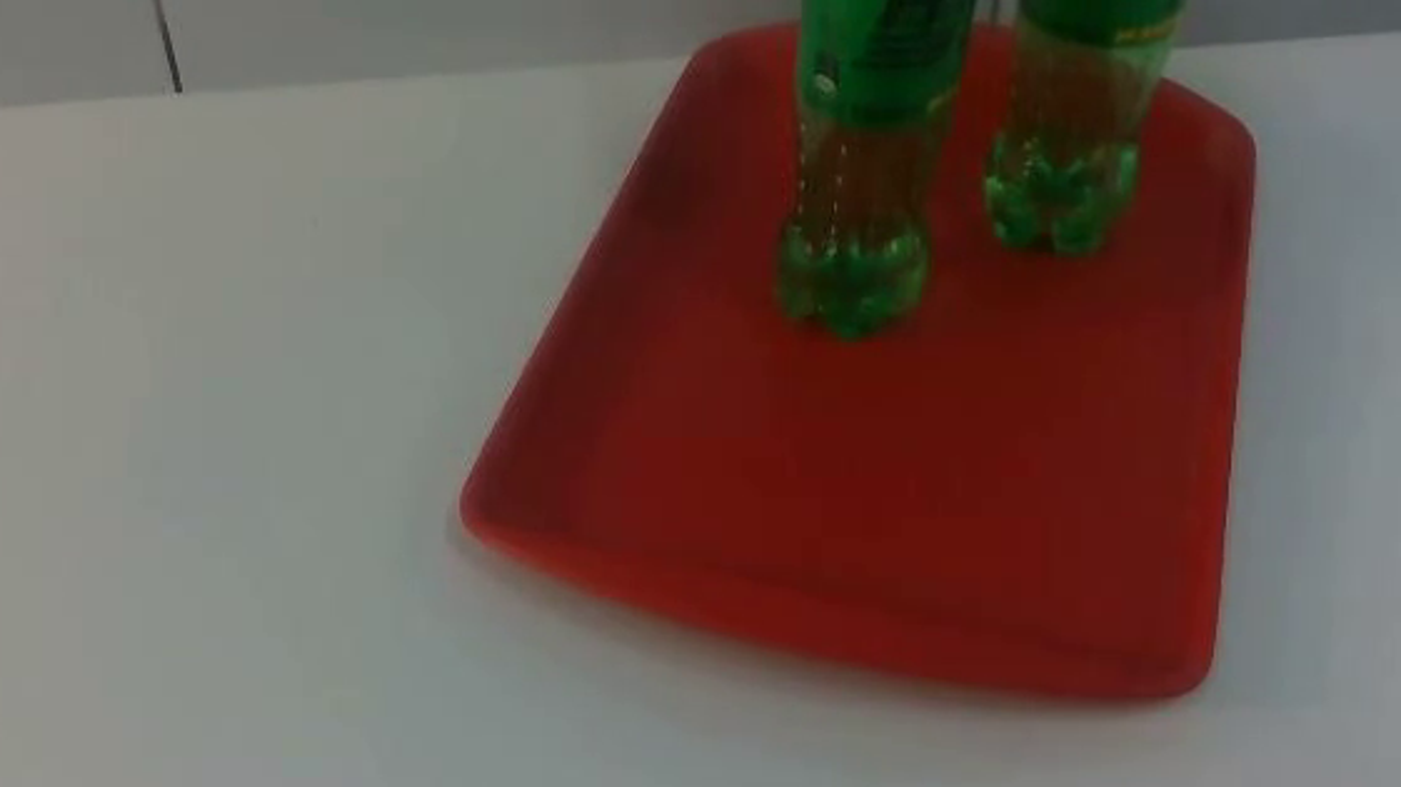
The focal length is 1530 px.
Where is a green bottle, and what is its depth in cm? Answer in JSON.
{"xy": [1092, 53], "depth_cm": 57.7}
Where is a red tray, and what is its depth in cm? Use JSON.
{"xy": [977, 495], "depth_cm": 55.2}
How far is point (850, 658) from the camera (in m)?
0.482
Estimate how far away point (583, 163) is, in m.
0.692
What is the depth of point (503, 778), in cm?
47.7
